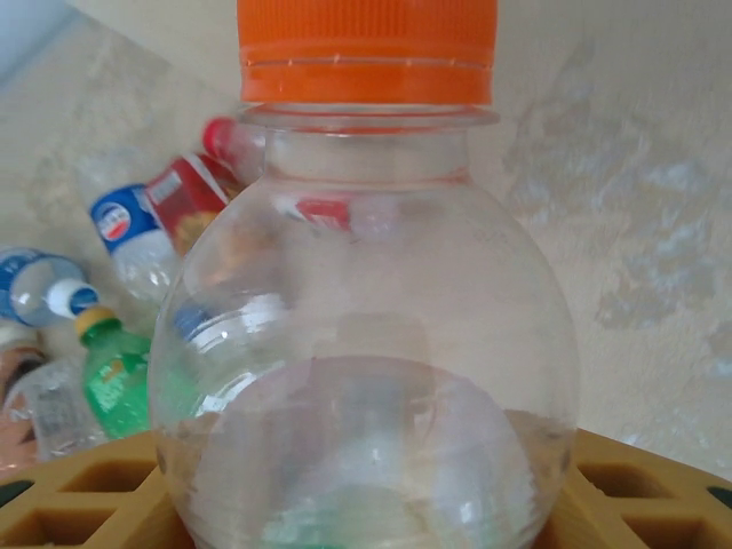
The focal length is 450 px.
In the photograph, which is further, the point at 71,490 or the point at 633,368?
the point at 633,368

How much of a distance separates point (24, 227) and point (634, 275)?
54.6cm

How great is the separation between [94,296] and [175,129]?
0.521 ft

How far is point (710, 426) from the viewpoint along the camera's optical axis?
0.742ft

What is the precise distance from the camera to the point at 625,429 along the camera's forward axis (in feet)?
0.788

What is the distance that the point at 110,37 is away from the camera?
0.443 m

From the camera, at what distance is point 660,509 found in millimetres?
58

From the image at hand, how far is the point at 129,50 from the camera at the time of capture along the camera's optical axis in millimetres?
430

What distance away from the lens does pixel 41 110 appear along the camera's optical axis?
47.3 centimetres

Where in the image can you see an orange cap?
[367, 52]

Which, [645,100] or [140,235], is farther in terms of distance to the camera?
[140,235]

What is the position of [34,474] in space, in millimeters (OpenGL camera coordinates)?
(-49, -30, -67)

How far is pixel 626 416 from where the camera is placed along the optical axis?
0.241m

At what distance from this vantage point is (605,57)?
0.264m

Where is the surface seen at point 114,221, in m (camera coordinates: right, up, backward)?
(-0.181, 0.037, -0.326)

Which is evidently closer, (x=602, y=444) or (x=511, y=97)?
(x=602, y=444)

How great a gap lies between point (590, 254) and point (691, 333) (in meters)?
0.063

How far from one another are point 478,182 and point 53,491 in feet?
0.876
